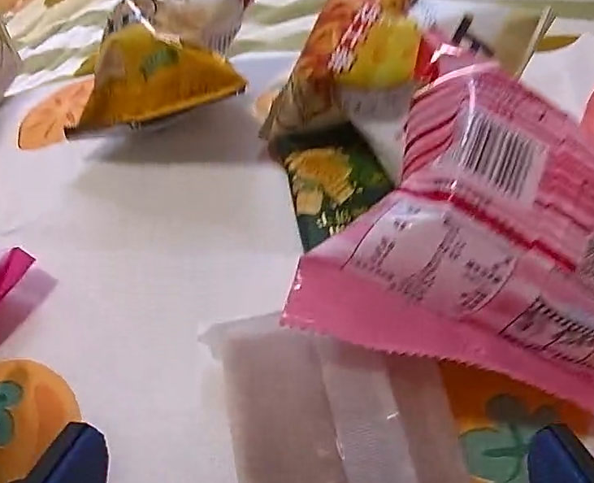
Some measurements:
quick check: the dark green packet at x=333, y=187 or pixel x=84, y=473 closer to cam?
pixel x=84, y=473
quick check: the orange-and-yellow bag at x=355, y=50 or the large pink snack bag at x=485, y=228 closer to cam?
the large pink snack bag
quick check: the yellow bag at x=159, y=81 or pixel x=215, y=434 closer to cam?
pixel x=215, y=434
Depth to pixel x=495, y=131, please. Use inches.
5.3 inches
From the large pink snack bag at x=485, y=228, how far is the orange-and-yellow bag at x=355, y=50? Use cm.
10.3 centimeters
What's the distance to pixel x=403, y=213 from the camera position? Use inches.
5.2 inches
